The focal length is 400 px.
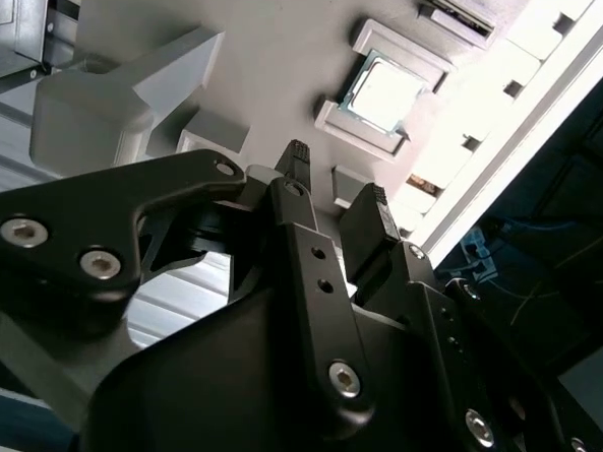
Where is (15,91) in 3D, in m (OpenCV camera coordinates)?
(-0.181, -0.085, 0.254)

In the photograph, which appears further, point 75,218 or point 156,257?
point 156,257

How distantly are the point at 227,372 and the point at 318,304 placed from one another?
0.022 m

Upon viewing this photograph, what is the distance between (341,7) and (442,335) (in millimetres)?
192

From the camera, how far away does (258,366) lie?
69 millimetres

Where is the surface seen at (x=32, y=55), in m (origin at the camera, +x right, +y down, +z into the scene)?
(-0.156, -0.099, 0.233)

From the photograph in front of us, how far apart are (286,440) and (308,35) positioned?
0.708 ft

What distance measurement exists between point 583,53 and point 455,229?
0.133m

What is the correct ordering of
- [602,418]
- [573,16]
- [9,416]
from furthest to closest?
[9,416] → [602,418] → [573,16]

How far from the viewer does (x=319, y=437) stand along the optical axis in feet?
0.205

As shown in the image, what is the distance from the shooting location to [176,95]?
18.5 cm

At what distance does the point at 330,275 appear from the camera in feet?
0.294

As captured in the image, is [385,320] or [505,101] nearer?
[385,320]

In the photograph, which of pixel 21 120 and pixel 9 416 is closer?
pixel 21 120

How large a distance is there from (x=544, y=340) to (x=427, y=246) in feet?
4.956

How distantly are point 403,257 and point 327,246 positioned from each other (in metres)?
0.034

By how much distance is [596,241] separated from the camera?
126.1 cm

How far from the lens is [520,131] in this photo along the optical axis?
25.7cm

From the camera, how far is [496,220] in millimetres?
1232

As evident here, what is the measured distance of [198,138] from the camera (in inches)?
8.61

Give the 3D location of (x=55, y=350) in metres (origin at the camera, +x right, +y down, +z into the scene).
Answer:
(-0.038, 0.020, 0.063)

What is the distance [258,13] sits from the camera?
220 millimetres

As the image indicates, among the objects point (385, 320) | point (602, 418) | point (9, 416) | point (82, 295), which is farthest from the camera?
point (9, 416)
